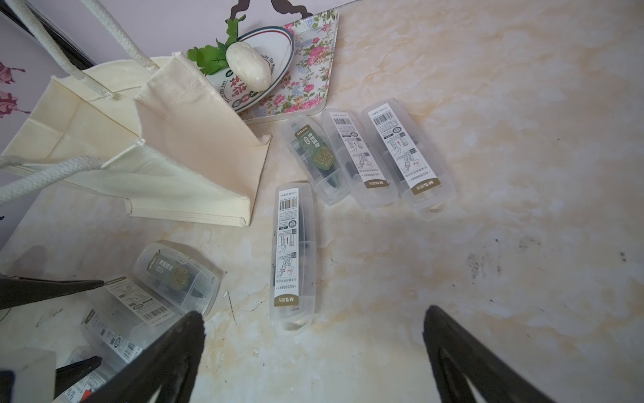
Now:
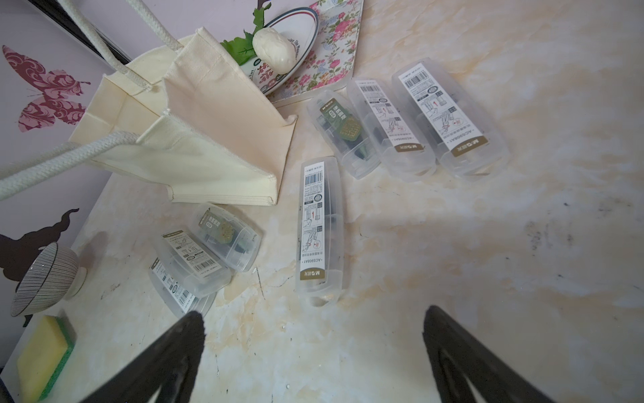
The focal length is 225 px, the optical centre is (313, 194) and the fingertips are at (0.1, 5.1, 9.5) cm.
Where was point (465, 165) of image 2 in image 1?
[422, 202]
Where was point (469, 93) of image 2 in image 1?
[426, 135]
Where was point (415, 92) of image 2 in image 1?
[382, 129]
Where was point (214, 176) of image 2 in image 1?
[182, 193]
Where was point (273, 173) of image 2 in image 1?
[247, 195]
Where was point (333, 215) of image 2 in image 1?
[306, 241]
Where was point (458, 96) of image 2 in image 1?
[417, 139]
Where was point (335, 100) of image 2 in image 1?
[310, 127]
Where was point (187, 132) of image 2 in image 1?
[161, 159]
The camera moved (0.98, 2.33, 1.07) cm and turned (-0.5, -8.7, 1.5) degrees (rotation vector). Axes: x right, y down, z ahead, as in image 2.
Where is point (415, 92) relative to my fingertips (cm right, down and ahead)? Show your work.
Match in image 1: (382, 129)
Lens distortion: small
Without the rotation = (382, 129) rotated by (0.5, 8.7, -1.5) degrees = (420, 120)
Shift in y = 120 − 92 = 28 px
Pixels from centre = 120 − 194 = -74 px
Depth = (focal length × move down − pixels from centre × move ahead) ÷ shift = (225 × 2.33 − (-74) × 1.07) ÷ 28 = (524.25 − (-79.18)) ÷ 28 = 603.43 ÷ 28 = 21.6 cm
Right of the camera ≈ 9.7 cm
Down from the camera ≈ -9.1 cm
Offset = (right, down, depth) − fingertips = (9.7, -9.1, 21.6) − (0.1, 5.1, 9.5) = (9.6, -14.2, 12.1) cm
Between the fingers? no
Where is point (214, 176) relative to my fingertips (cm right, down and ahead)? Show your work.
Match in image 1: (182, 193)
Lens distortion: small
Without the rotation = (182, 193) rotated by (0.5, 8.7, -1.5) degrees = (224, 194)
Shift in y = 194 − 176 = 18 px
Pixels from centre = 194 − 194 = 0 px
Depth = (focal length × move down − pixels from centre × move ahead) ÷ shift = (225 × 2.33 − 0 × 1.07) ÷ 18 = (524.25 − 0) ÷ 18 = 524.25 ÷ 18 = 29.1 cm
Right of the camera ≈ -12.9 cm
Down from the camera ≈ -2.2 cm
Offset = (right, down, depth) − fingertips = (-12.9, -2.2, 29.1) − (0.1, 5.1, 9.5) = (-13.0, -7.3, 19.6) cm
Between the fingers? no
